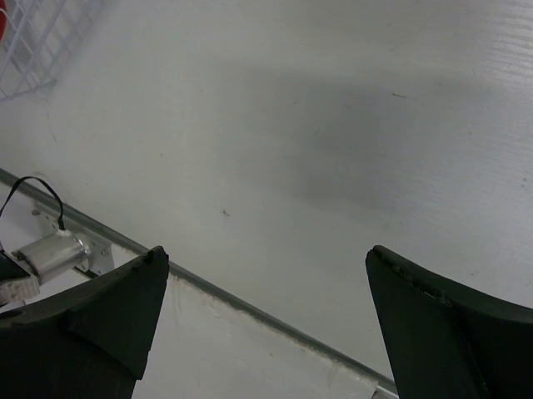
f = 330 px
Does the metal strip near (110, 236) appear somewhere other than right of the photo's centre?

yes

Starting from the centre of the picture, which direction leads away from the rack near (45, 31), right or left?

right

